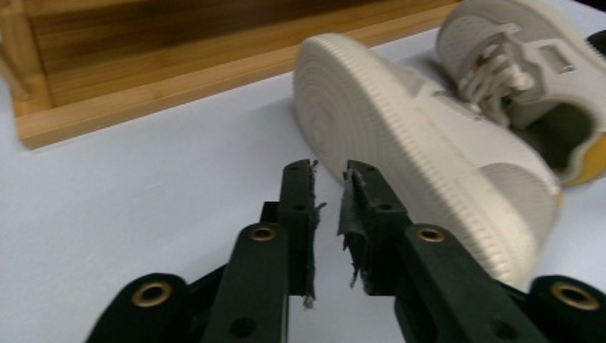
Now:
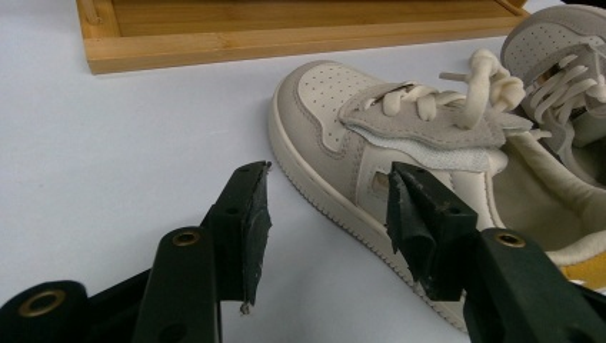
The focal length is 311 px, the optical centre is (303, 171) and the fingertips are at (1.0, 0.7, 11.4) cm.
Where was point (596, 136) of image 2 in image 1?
[530, 120]
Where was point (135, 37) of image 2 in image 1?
[66, 106]
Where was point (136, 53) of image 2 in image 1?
[67, 122]
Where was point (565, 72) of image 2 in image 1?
[489, 62]
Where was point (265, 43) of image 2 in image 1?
[196, 86]
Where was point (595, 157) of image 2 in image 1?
[538, 137]
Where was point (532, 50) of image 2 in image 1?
[460, 43]
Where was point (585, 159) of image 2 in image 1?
[529, 138]
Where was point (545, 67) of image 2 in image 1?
[472, 59]
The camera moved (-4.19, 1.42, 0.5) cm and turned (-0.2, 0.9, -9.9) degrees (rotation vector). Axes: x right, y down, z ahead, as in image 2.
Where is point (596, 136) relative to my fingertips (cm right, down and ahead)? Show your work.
In image 1: (530, 120)
Lens distortion: small
Without the rotation = (530, 120) rotated by (0.2, -0.9, 9.9) degrees = (528, 158)
Shift in x = 528 - 596 = -68 px
Pixels from centre = 528 - 303 = 225 px
Depth = (focal length * move right - pixels from centre * move ahead) / shift = (311 * (-4.19) - 225 * 0.5) / (-68) = (-1303.09 - 112.5) / (-68) = -1415.59 / (-68) = 20.8 cm
Right of the camera ≈ 19.8 cm
Down from the camera ≈ -2.4 cm
Offset = (right, down, depth) - fingertips = (19.8, -2.4, 20.8) - (1.0, 0.7, 11.4) = (18.8, -3.1, 9.4) cm
Between the fingers? no
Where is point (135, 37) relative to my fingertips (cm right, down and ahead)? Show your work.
In image 1: (66, 106)
Lens distortion: small
Without the rotation = (66, 106) rotated by (0.2, -0.9, 9.9) degrees = (73, 63)
Shift in x = 73 - 135 = -62 px
Pixels from centre = 73 - 303 = -230 px
Depth = (focal length * move right - pixels from centre * move ahead) / shift = (311 * (-4.19) - (-230) * 0.5) / (-62) = (-1303.09 - (-115)) / (-62) = -1188.09 / (-62) = 19.2 cm
Right of the camera ≈ -10.5 cm
Down from the camera ≈ -8.4 cm
Offset = (right, down, depth) - fingertips = (-10.5, -8.4, 19.2) - (1.0, 0.7, 11.4) = (-11.5, -9.1, 7.8) cm
Between the fingers? no
